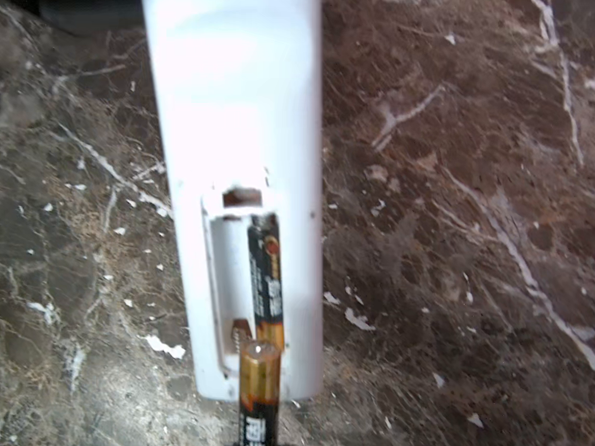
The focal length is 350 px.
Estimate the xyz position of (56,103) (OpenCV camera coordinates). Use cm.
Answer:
(-22.0, -10.1, 30.3)

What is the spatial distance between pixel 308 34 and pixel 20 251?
0.284 metres

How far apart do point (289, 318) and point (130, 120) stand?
0.838 feet

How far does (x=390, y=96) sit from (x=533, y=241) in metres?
0.139

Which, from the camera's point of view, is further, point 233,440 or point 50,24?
point 233,440

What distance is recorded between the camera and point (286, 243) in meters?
0.109

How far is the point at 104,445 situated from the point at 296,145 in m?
0.231

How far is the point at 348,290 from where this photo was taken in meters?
0.241

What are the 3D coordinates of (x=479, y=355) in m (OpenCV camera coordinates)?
(0.112, 0.079, 0.226)

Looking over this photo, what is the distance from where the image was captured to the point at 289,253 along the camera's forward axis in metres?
0.110

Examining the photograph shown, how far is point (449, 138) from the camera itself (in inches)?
10.99

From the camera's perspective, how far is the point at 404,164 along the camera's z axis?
273mm

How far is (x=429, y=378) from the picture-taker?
222 millimetres

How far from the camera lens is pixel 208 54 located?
9.9cm

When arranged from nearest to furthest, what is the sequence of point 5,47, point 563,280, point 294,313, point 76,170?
point 294,313, point 563,280, point 76,170, point 5,47

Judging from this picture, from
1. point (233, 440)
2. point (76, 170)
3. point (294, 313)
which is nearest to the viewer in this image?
point (294, 313)

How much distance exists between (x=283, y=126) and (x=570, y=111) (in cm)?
26.9

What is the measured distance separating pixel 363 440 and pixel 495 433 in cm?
7.7

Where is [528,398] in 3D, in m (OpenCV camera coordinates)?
(0.137, 0.100, 0.217)

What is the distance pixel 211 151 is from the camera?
0.340ft

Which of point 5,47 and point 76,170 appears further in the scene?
point 5,47

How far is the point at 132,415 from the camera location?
213 mm
